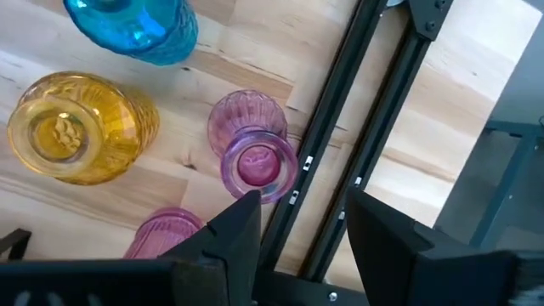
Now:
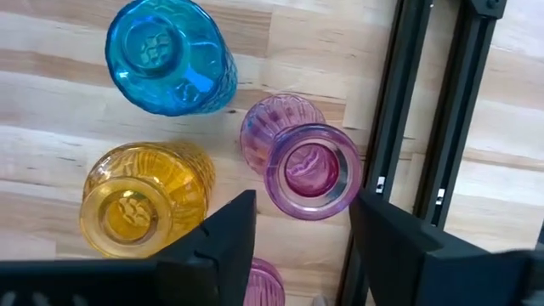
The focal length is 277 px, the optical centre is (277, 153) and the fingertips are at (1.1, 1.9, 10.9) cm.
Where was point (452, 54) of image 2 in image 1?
[392, 63]
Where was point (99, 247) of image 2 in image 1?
[21, 156]
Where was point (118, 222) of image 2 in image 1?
[48, 138]
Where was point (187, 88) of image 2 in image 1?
[137, 30]
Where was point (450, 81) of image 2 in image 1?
[385, 86]
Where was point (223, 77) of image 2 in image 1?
[175, 29]
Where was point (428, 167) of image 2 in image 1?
[353, 157]
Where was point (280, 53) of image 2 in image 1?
[242, 25]
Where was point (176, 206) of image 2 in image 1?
[109, 140]
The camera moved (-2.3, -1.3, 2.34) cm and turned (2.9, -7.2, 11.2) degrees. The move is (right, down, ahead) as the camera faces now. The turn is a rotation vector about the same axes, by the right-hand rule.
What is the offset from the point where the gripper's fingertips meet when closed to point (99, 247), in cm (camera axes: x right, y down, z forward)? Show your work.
In image 1: (21, 156)
Lens distortion: small
Without the rotation = (21, 156) rotated by (-2.9, 7.2, -11.2) degrees = (84, 211)
Shift in y = 211 - 247 = -36 px
Pixels from centre = 211 - 153 = 58 px
Depth = (focal length × move down - pixels from centre × move ahead) / shift = (277 × (-1.3) - 58 × 2.34) / (-36) = (-360.1 - 135.72) / (-36) = -495.82 / (-36) = 13.8 cm
Right of the camera ≈ -9.0 cm
Down from the camera ≈ 4.8 cm
Offset = (right, down, depth) - fingertips = (-9.0, 4.8, 13.8) - (1.1, 1.9, 10.9) = (-10.1, 2.9, 2.9) cm
Between the fingers? no
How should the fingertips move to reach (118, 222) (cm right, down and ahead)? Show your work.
In image 1: (48, 138)
Lens distortion: small
Without the rotation = (48, 138) rotated by (-2.9, 7.2, -11.2) degrees = (103, 190)
Shift in y = 190 - 222 = -32 px
Pixels from centre = 190 - 153 = 37 px
Depth = (focal length × move down - pixels from centre × move ahead) / shift = (277 × (-1.3) - 37 × 2.34) / (-32) = (-360.1 - 86.58) / (-32) = -446.68 / (-32) = 14.0 cm
Right of the camera = (x - centre x) × depth / focal length = (118 - 277) × 14.0 / 277 = -8.0 cm
Down from the camera = (y - centre y) × depth / focal length = (222 - 153) × 14.0 / 277 = 3.5 cm
Offset = (right, down, depth) - fingertips = (-8.0, 3.5, 14.0) - (1.1, 1.9, 10.9) = (-9.1, 1.6, 3.1) cm
Between the fingers? no
